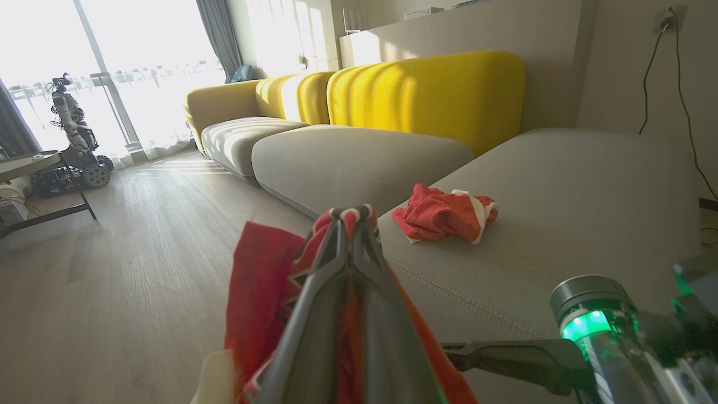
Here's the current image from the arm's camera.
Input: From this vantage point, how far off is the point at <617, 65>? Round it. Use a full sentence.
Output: The point at <617, 65> is at a depth of 1.1 m.
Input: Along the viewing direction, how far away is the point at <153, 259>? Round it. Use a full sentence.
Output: The camera sees the point at <153, 259> at a depth of 1.3 m.
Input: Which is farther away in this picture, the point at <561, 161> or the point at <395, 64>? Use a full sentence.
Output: Measured from the camera, the farther of the point at <561, 161> and the point at <395, 64> is the point at <395, 64>.
